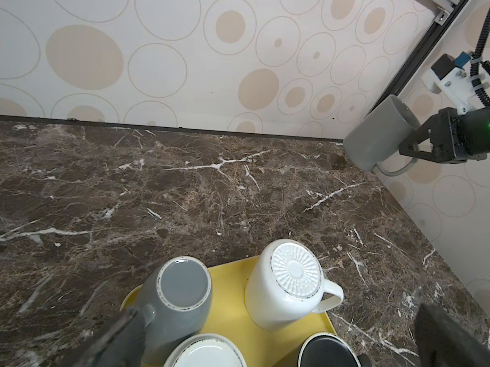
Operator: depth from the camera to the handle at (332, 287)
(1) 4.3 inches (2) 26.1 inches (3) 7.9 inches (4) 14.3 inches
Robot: 4
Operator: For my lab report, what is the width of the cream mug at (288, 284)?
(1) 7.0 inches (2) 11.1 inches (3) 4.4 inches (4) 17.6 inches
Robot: 3
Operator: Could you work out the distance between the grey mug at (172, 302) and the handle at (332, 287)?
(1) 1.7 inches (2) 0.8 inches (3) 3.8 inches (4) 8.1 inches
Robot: 4
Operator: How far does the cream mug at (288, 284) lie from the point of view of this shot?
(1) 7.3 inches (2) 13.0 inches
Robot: 2
